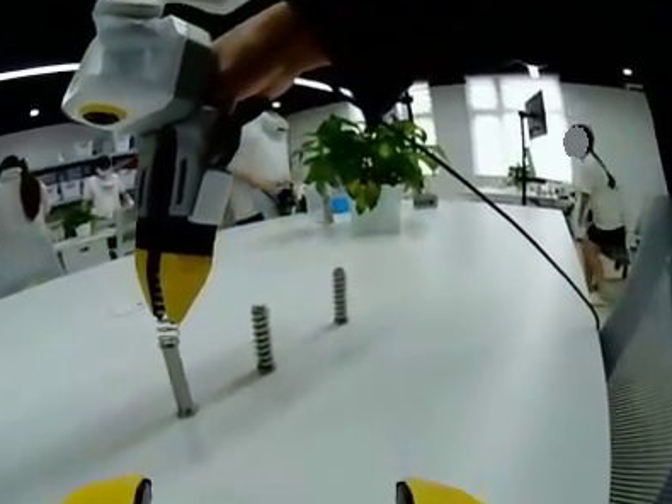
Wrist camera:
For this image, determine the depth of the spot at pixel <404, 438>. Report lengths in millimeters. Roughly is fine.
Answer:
194 millimetres
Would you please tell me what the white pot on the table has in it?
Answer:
The white pot has a leafy green plant in it.
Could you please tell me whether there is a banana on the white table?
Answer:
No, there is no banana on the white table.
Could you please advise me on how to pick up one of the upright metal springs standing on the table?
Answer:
Please close the gripper gently around the spring's sides and lift it straight up so that it doesn't tip or bend.
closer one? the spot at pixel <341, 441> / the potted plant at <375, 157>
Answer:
The spot at pixel <341, 441>
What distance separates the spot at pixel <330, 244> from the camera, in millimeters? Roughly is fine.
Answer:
854 millimetres
